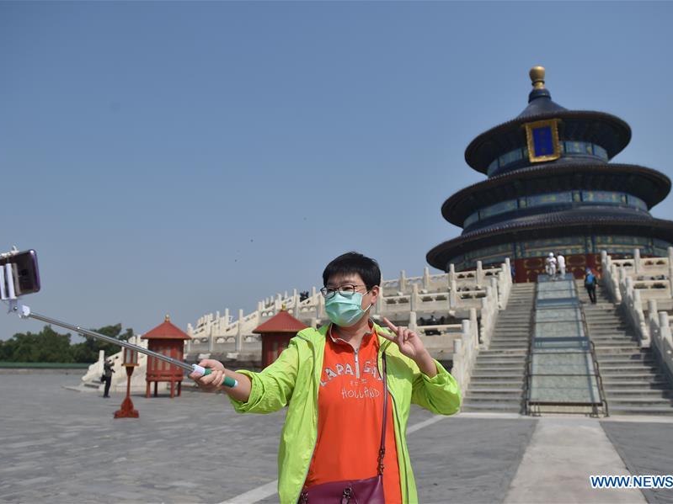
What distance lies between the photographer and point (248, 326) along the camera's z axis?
23.5 m

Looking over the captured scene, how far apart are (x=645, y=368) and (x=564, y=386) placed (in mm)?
2134

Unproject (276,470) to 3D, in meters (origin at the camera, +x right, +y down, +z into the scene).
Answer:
(-0.73, 2.68, 6.49)

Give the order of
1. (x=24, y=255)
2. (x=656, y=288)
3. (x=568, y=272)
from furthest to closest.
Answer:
(x=568, y=272) > (x=656, y=288) > (x=24, y=255)

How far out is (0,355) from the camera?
4661 cm

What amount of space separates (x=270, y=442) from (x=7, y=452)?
3821mm

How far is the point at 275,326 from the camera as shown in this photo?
53.0 feet

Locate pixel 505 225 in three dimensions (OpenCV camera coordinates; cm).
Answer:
(1021, -157, 3179)

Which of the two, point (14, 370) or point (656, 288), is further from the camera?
point (14, 370)

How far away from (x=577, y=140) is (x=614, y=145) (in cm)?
406

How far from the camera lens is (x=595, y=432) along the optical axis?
28.3ft

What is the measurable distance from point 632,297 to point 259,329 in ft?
36.2

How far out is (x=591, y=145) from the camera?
122 ft

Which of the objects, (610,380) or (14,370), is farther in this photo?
(14,370)

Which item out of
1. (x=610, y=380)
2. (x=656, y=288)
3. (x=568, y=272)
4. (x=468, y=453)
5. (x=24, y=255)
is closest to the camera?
(x=24, y=255)

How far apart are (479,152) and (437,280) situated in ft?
62.3

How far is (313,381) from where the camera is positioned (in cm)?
247

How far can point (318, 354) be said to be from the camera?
8.26 feet

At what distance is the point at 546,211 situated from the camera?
33.3 m

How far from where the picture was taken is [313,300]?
25315 mm

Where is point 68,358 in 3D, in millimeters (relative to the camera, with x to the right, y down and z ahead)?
(-23802, 9443, 47439)

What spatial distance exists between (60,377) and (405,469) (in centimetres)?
3633

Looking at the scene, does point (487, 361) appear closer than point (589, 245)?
Yes
